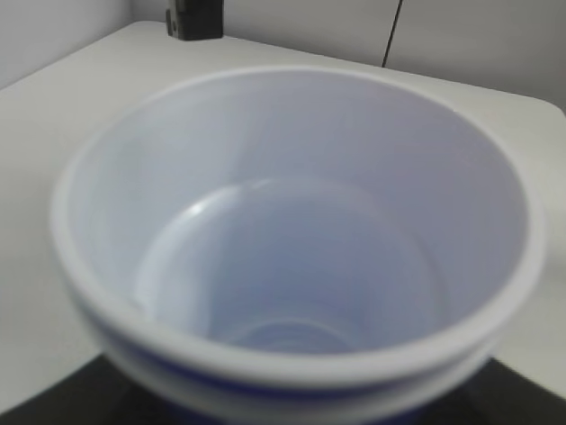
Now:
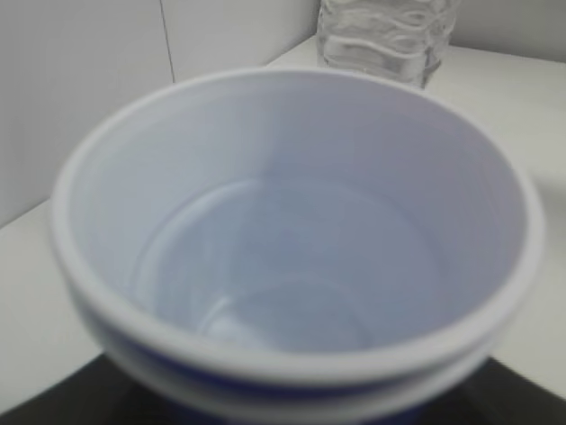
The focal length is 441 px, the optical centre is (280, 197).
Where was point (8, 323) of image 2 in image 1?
out of view
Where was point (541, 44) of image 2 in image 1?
[361, 42]
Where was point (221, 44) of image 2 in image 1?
out of view
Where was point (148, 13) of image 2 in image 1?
out of view
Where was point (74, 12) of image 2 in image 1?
out of view
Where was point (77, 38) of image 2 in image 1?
out of view
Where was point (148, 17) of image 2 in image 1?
out of view
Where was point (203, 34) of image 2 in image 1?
out of view
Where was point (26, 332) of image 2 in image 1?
out of view
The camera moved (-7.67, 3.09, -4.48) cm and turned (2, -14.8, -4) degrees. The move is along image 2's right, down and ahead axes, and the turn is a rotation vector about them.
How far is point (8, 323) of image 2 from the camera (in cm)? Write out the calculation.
Match in image 1: out of view, so can't triangulate
Estimated depth ≈ 24.2 cm
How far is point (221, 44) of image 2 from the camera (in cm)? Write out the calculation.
Match in image 1: out of view, so can't triangulate
Estimated depth ≈ 44.6 cm
